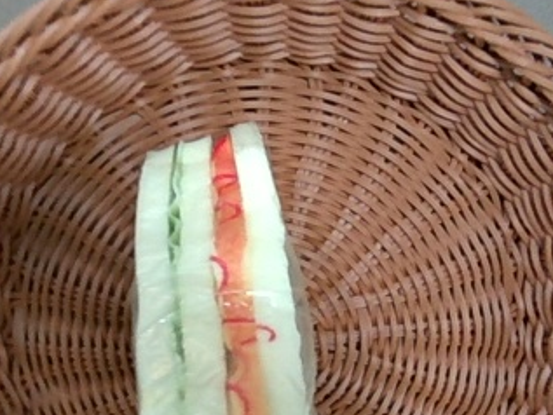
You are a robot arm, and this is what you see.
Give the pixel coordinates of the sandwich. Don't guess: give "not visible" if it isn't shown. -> [222, 374]
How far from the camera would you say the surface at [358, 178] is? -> 27.5cm
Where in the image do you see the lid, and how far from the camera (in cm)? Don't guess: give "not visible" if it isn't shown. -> not visible
